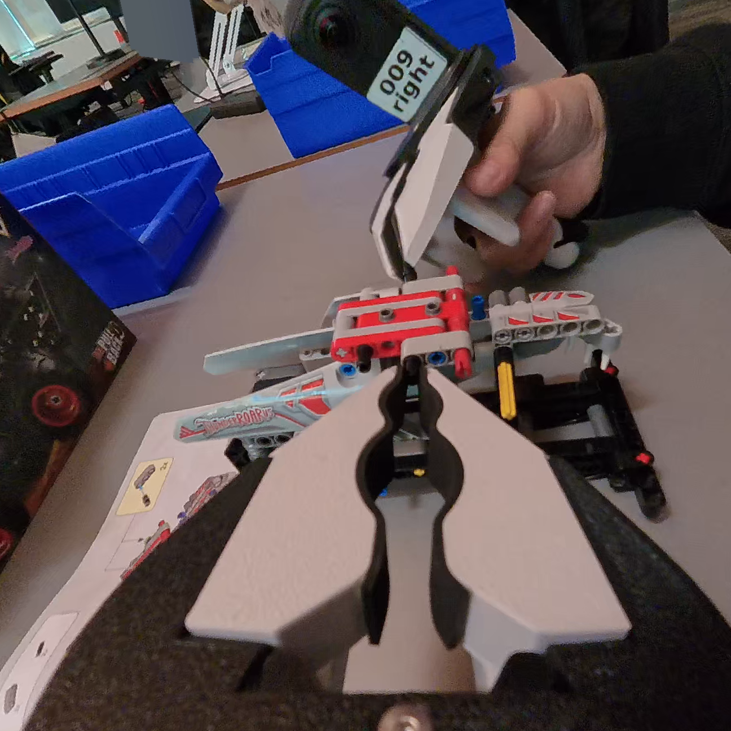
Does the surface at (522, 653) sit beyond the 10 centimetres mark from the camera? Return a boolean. false
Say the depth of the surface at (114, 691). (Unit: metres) ~0.056 metres
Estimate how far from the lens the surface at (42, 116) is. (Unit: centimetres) ~306.4 centimetres
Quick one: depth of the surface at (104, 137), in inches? ~22.4 inches
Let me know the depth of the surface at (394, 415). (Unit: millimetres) ~120 millimetres
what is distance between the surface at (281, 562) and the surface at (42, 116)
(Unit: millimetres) ~3786 millimetres
